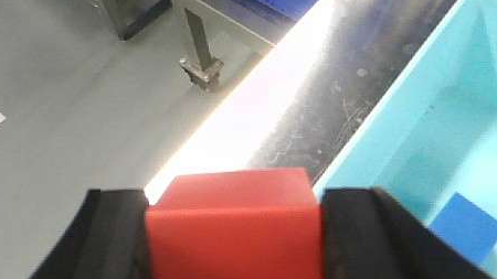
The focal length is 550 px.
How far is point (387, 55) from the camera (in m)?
0.450
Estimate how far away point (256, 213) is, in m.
0.101
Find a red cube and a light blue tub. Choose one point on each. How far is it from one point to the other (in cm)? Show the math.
Red cube: at (233, 263), depth ~ 10.3 cm
Light blue tub: at (482, 108), depth ~ 41.0 cm
Gap across the image ~ 18.6 cm
Depth gap = 41.0 - 10.3 = 30.7 cm
Distance = sqrt(gap across the image**2 + depth gap**2) = sqrt(18.6**2 + 30.7**2) = 35.9 cm
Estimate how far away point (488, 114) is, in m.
0.407
